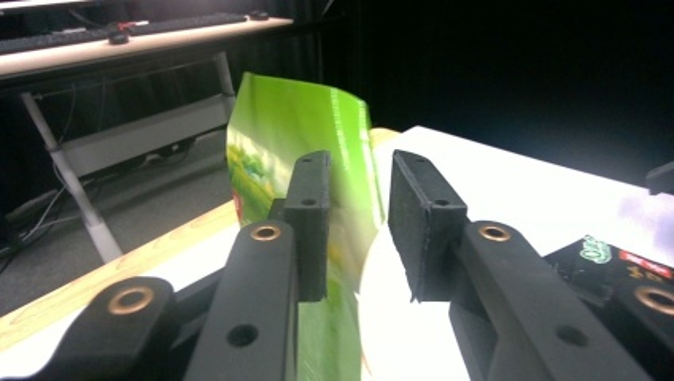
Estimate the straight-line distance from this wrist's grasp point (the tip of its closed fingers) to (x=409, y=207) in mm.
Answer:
21

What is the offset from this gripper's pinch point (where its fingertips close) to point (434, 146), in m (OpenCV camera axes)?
(0.146, -0.072, 0.438)

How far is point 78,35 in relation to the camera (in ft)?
3.70

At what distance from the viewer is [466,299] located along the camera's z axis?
7.9 cm

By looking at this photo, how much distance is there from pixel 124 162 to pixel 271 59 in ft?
3.65

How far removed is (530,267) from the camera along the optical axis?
0.07 m

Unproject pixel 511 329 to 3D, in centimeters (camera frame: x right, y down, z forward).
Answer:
(2.8, 2.2, 5.5)

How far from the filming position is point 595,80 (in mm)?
903

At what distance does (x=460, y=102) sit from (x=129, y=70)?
3.377 feet

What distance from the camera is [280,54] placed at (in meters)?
2.35

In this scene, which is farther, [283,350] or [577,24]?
[577,24]

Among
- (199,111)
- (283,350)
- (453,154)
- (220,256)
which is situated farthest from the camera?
(199,111)

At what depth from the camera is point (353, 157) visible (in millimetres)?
121

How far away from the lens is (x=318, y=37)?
52.07 inches

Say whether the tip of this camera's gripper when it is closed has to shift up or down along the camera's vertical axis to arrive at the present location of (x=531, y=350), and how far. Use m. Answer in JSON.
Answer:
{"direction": "down", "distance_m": 0.021}

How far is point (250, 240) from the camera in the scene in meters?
0.07

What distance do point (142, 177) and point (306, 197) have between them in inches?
80.57

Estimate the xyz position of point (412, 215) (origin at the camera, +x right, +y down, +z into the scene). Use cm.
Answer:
(2.0, 0.6, 9.0)

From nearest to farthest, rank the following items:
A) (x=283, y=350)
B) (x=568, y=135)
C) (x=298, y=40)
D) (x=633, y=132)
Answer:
(x=283, y=350), (x=633, y=132), (x=568, y=135), (x=298, y=40)

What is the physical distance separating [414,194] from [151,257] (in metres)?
0.37

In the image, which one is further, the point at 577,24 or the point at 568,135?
the point at 568,135

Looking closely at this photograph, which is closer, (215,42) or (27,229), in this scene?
(215,42)

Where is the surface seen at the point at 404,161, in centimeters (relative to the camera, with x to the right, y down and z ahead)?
(2.1, -0.9, 10.7)

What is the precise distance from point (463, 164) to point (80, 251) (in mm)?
1511

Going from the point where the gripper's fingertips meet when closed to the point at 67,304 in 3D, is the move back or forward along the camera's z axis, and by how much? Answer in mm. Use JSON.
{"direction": "forward", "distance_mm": 214}

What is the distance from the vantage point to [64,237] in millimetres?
1445

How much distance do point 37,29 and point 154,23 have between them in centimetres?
38.3
